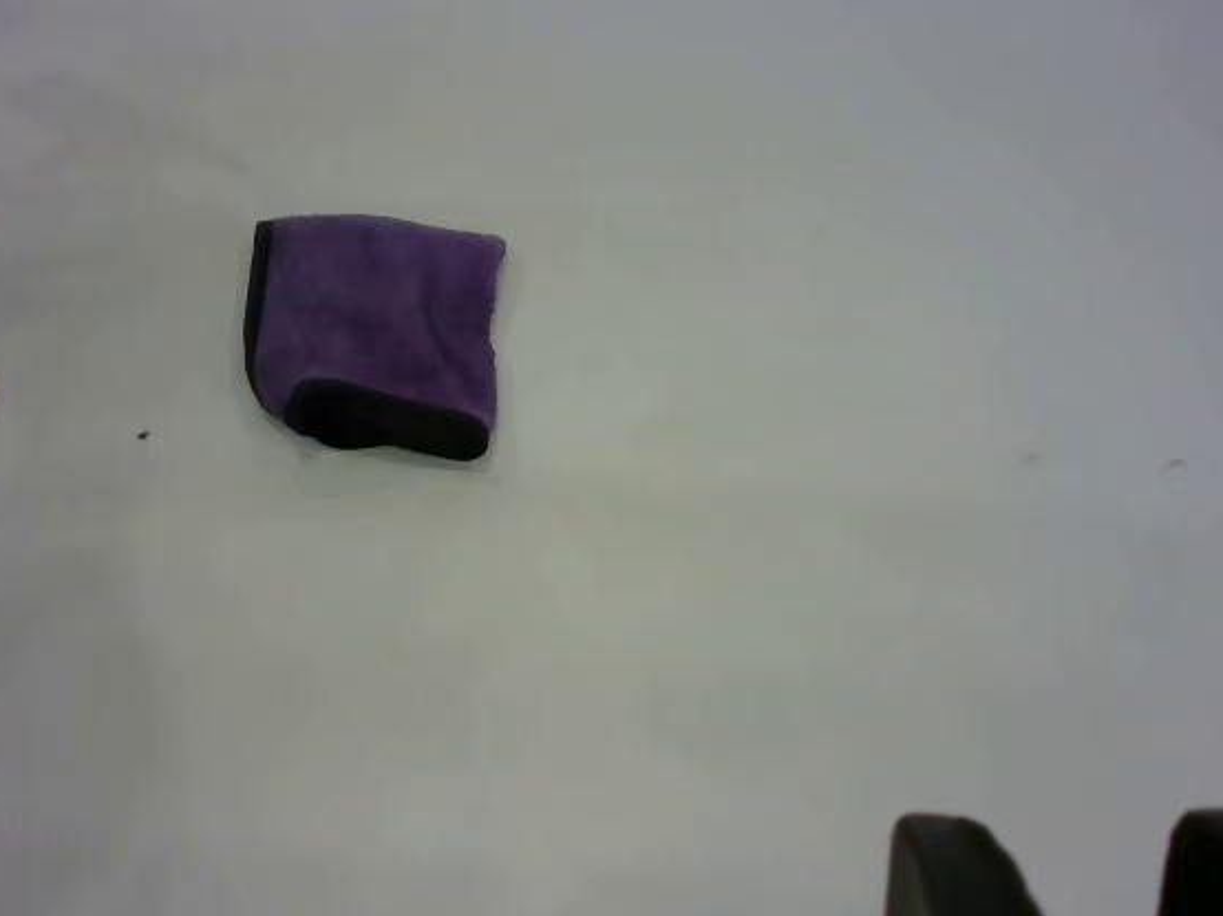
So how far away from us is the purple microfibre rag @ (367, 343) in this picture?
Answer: 584 mm
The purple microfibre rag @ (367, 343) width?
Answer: 107 mm
